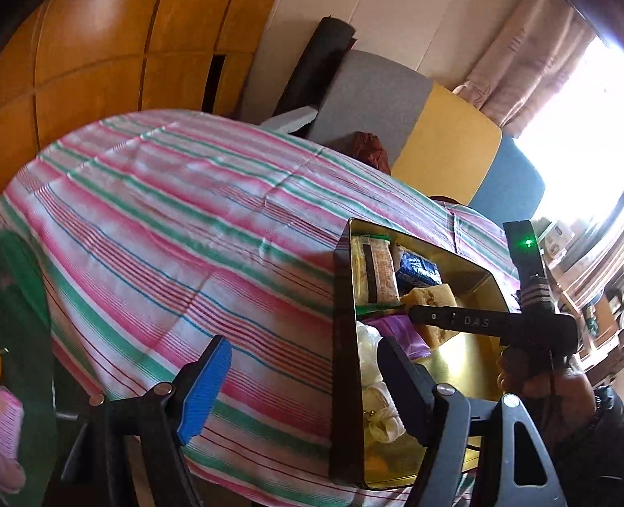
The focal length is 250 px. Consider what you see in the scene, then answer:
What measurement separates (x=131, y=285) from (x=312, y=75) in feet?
3.553

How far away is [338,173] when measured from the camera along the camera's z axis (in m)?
0.478

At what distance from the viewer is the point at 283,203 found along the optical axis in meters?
0.350

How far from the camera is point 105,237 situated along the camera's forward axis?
21.1cm

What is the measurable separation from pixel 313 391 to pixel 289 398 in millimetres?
22

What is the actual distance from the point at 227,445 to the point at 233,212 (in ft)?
0.858

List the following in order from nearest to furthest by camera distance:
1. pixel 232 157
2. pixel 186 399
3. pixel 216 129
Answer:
pixel 186 399 < pixel 232 157 < pixel 216 129

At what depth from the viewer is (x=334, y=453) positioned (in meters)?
0.144

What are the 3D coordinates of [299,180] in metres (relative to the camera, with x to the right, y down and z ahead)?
(-0.021, -0.125, 0.411)

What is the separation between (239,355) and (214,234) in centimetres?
14.5

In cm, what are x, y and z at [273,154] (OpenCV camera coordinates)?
(-7.3, -19.5, 45.6)

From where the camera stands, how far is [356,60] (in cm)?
79.6

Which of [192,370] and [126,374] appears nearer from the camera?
[192,370]

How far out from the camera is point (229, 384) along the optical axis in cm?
16.6

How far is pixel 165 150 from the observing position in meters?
0.363

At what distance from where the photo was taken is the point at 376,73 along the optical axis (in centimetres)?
80.1

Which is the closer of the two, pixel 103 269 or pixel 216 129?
pixel 103 269
